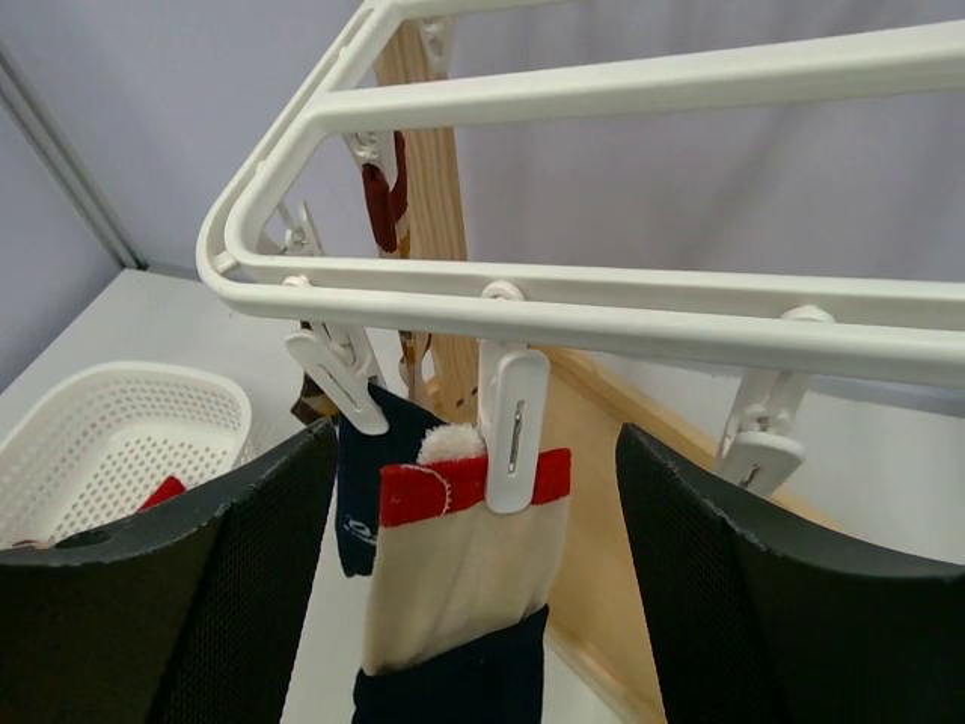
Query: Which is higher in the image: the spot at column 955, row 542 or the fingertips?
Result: the fingertips
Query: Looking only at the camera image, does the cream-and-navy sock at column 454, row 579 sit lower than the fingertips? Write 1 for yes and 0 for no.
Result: 1
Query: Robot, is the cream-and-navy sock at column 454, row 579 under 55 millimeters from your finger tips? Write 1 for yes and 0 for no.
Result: 1
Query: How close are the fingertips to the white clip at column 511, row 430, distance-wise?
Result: approximately 0.010 meters
